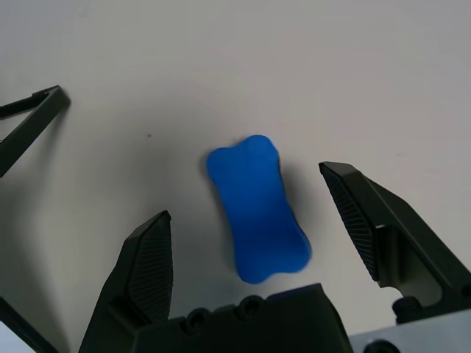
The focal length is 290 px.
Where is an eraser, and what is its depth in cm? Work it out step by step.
Position in the image: (258, 210)
Endpoints: (227, 218), (286, 200)
Apparent span = √((286 − 227)² + (218 − 200)²) = 62 px
Real span ≈ 3.0 cm
Distance from the camera = focal length × real span ÷ apparent span = 290 × 3.0 ÷ 62 = 14.0 cm
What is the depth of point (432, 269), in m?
0.063
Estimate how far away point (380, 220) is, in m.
0.078
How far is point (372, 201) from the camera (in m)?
0.085
